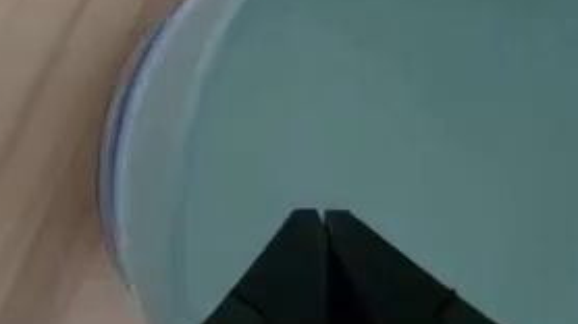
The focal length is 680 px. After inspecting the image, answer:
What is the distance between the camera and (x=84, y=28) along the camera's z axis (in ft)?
0.91

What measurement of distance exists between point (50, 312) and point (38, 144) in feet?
0.23

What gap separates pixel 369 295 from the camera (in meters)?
0.08

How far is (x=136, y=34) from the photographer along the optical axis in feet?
0.94

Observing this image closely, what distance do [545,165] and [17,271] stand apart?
20.3 centimetres

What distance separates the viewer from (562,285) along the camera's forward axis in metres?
0.20

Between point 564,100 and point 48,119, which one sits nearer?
point 564,100

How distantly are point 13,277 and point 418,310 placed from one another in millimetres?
236

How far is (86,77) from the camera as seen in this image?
279 mm

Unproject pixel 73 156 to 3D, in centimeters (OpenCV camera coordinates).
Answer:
(-9.0, -0.2, 27.8)

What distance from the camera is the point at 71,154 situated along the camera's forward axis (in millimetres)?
278

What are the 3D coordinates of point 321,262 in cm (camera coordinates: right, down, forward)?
(0.4, 1.2, 8.5)

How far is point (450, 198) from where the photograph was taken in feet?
0.70

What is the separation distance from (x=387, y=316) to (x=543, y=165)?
15.2 centimetres

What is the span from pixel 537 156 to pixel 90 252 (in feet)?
0.59

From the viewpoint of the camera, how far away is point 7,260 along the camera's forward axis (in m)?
0.27

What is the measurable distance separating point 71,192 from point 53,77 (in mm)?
48

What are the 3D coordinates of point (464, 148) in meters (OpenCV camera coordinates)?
(0.055, -0.004, 0.214)

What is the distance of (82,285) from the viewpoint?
0.28 metres

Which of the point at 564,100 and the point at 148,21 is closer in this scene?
the point at 564,100
